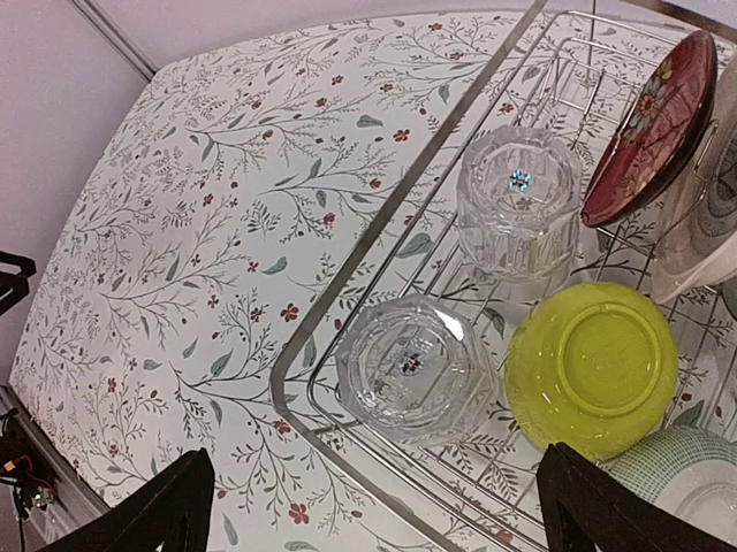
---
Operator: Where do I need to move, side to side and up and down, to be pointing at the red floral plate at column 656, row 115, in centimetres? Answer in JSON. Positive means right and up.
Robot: {"right_cm": 17.0, "up_cm": 9.7}
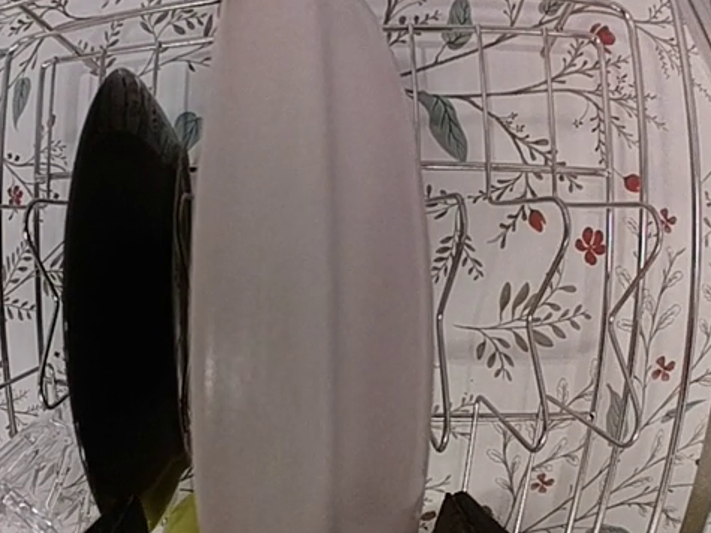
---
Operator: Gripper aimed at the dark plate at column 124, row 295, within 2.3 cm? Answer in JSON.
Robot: {"estimate": false}
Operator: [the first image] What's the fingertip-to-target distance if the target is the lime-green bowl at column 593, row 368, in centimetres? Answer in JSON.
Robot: {"estimate_cm": 13.8}
